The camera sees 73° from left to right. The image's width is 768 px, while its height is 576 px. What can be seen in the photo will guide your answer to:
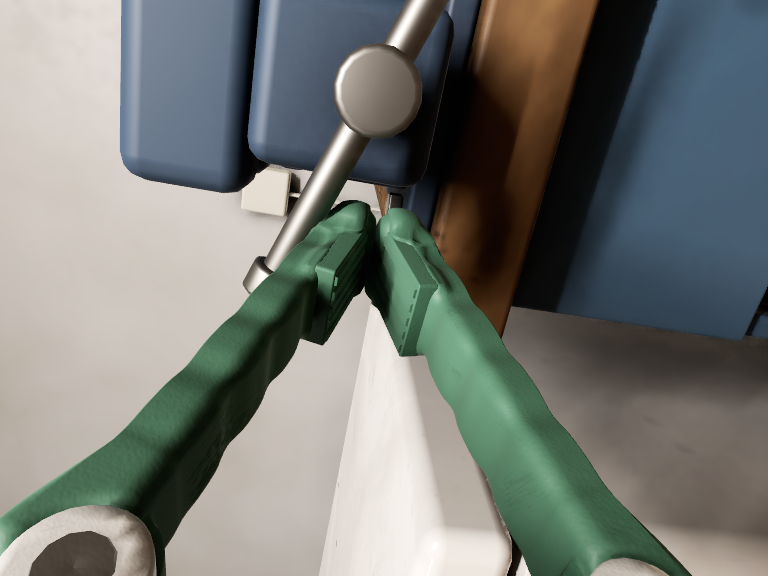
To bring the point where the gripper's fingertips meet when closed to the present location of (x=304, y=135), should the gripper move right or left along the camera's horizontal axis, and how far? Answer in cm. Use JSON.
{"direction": "left", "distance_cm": 2.2}

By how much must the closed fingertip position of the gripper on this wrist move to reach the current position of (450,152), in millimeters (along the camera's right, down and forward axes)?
(34, -45, 53)

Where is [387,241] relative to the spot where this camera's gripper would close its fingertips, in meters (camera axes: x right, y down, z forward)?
(0.006, 0.000, -0.018)

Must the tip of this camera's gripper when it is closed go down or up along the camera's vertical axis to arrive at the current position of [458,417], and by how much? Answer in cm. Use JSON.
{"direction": "down", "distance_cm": 4.5}

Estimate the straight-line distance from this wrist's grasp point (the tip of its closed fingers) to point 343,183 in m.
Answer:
0.030

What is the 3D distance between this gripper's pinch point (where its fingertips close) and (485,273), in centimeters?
8.4

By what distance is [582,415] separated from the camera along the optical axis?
0.443 meters

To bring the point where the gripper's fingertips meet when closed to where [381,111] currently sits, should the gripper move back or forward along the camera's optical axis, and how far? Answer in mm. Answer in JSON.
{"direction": "back", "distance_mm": 39}

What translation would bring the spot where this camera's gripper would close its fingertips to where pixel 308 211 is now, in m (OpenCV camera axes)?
(-0.017, -0.008, -0.024)

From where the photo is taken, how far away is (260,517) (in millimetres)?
1068

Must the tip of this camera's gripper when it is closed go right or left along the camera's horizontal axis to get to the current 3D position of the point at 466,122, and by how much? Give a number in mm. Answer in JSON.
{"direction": "right", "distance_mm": 39}

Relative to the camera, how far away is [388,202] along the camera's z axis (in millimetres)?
253

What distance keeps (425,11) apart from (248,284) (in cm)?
9.1

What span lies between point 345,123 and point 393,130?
0.013 m

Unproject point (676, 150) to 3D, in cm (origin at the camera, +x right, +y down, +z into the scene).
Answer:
(15.1, -7.1, 26.9)

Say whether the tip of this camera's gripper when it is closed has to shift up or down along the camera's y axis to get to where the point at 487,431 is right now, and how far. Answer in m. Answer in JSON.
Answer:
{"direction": "down", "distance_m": 0.045}

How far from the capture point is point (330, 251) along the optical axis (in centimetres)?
14.2

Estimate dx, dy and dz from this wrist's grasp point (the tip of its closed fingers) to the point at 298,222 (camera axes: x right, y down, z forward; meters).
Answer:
(-0.021, -0.005, -0.023)

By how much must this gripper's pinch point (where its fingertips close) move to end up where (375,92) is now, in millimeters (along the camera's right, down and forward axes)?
(2, -37, -40)
